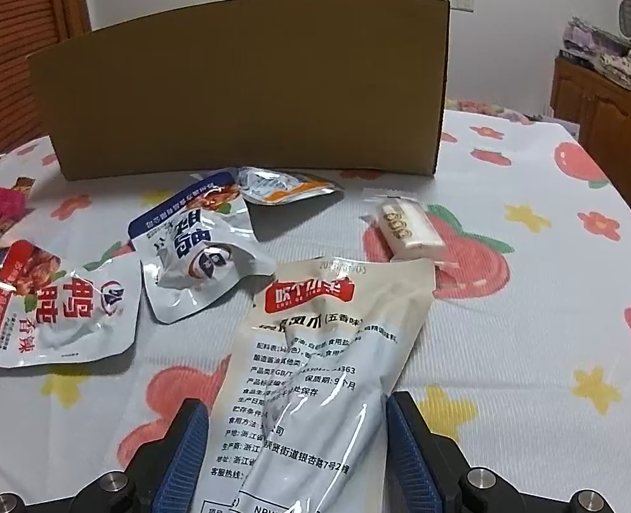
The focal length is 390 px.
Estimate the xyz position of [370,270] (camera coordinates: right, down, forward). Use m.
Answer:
(0.023, 0.005, 0.160)

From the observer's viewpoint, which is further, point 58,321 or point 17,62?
point 17,62

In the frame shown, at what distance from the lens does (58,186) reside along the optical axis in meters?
0.296

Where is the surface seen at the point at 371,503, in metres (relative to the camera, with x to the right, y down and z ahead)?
(0.017, 0.071, 0.096)

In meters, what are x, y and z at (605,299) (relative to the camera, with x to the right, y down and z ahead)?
(0.156, 0.017, 0.166)

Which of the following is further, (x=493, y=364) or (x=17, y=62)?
(x=17, y=62)

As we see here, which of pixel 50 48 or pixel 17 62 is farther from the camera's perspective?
pixel 17 62

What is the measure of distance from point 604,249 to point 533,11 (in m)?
2.146

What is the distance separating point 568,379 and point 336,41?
217mm

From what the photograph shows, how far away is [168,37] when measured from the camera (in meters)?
0.215

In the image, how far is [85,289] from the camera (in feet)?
0.511

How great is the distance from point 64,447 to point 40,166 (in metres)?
0.362

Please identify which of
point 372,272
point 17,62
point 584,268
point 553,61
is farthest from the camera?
point 553,61

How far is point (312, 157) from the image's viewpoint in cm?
26.9

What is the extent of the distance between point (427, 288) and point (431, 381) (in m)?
0.039

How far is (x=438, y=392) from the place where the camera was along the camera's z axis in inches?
5.14

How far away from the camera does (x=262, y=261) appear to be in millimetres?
174

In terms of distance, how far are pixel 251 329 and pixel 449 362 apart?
7.9 centimetres

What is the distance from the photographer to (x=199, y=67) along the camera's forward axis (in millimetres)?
229

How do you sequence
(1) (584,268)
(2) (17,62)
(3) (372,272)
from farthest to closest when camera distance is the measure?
(2) (17,62) → (1) (584,268) → (3) (372,272)

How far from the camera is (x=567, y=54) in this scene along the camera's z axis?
1.561m

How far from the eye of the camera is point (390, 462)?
0.106 meters

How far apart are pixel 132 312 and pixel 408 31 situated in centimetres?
21.7
